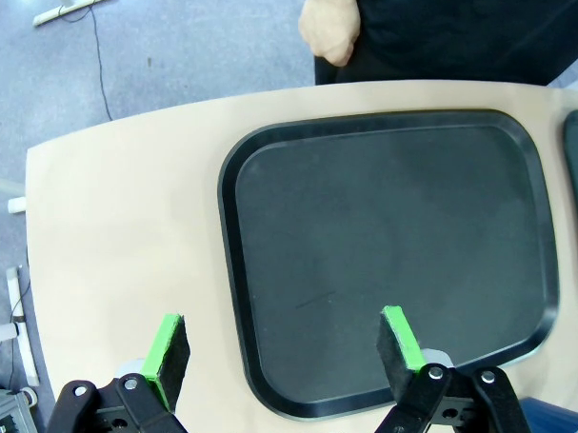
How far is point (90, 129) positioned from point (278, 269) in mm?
232

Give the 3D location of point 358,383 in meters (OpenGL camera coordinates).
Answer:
(0.064, -0.151, -0.285)

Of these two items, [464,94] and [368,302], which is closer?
[368,302]

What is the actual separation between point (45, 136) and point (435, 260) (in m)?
1.48

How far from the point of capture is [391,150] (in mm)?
311

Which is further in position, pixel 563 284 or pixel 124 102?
pixel 124 102

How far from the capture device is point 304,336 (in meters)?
0.29

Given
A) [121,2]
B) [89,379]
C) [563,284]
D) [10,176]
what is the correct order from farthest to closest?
[121,2], [10,176], [563,284], [89,379]

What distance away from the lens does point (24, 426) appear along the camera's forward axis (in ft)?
2.91

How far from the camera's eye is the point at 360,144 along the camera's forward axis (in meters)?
0.31

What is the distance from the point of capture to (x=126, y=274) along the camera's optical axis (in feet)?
0.94

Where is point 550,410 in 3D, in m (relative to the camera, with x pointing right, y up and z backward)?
(0.269, -0.195, -0.234)

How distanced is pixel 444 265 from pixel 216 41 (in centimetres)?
126.3

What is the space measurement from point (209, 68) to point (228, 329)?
116.1 cm

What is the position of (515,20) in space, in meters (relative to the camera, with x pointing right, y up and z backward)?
(0.236, 0.205, -0.260)

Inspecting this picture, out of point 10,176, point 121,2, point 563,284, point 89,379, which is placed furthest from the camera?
point 121,2

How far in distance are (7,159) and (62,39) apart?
0.61 meters

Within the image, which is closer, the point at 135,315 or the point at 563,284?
the point at 135,315

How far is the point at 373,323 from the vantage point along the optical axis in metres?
0.29

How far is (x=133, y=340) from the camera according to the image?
281 millimetres

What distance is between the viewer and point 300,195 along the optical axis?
0.988 ft

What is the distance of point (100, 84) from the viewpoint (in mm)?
1187

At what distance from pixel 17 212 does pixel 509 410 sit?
156.2 centimetres
